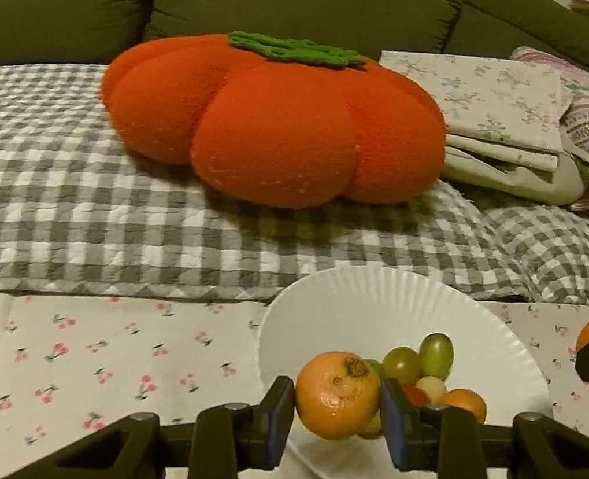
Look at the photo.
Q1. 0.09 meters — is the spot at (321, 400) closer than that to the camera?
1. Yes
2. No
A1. 2.

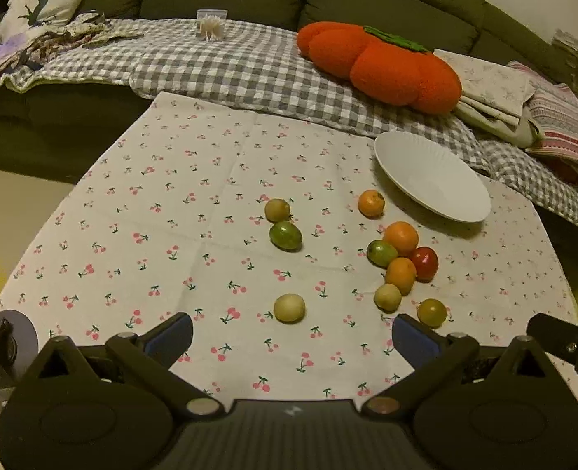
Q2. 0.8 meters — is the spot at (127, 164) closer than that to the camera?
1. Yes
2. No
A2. 1.

